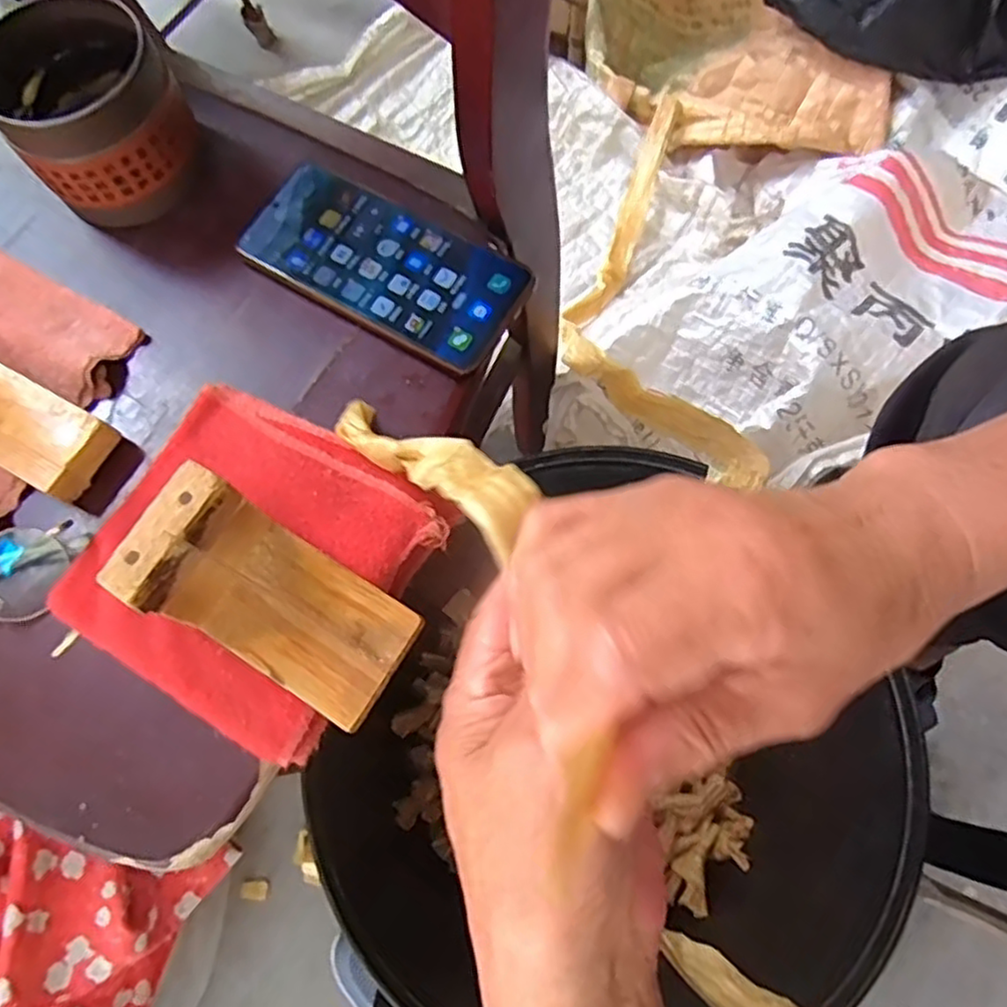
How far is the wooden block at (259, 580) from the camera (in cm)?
30.1
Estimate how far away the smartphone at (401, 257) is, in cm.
40.1
